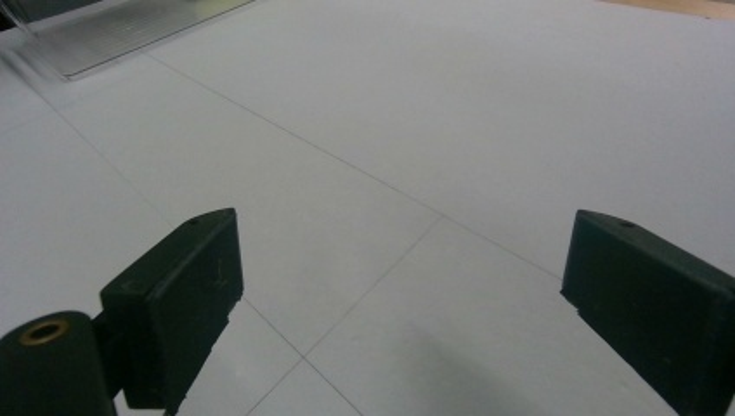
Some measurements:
In this image, the depth of point 422,96 is roughly 26.2 centimetres.
Point 453,352 is at a depth of 14.1 centimetres.
A straight line from point 422,96 to point 434,106 would be 1.6 centimetres long.
Checking point 702,113 against point 413,274, the farther from the camera turns out to be point 702,113.
